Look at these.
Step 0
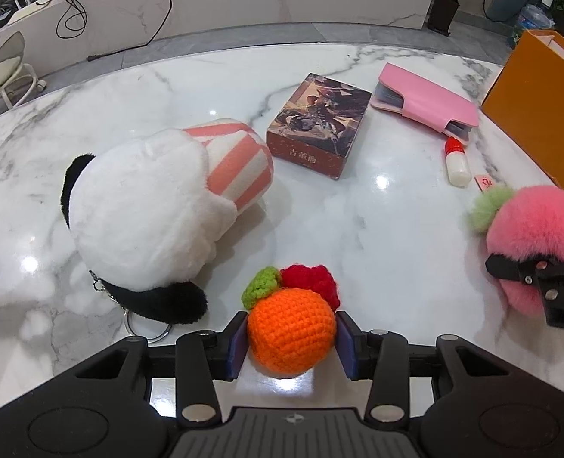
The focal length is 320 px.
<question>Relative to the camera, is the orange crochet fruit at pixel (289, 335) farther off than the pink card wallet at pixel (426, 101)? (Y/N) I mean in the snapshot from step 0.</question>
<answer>N</answer>
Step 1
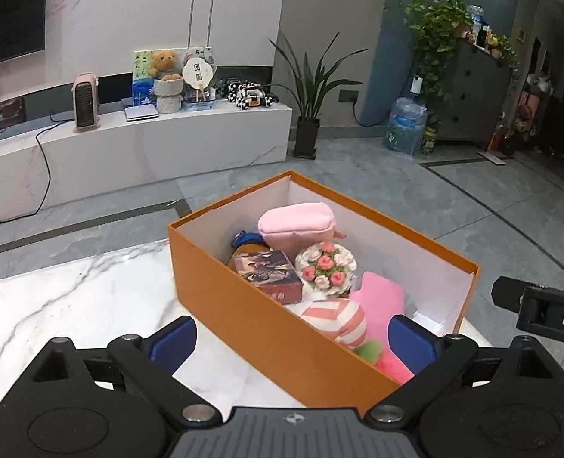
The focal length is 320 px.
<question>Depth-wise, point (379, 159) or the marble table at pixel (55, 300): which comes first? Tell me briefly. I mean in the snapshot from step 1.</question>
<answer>The marble table at pixel (55, 300), it seems.</answer>
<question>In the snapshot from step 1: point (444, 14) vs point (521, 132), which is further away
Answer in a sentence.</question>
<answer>Point (521, 132) is more distant.</answer>
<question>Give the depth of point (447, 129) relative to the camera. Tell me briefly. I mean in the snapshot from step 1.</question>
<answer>About 2.271 m from the camera.</answer>
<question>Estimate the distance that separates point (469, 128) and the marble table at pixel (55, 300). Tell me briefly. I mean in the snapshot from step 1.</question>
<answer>approx 3.038 m</answer>
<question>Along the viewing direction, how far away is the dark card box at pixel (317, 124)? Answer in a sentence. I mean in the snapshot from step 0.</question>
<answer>The dark card box at pixel (317, 124) sits about 0.218 m away.</answer>
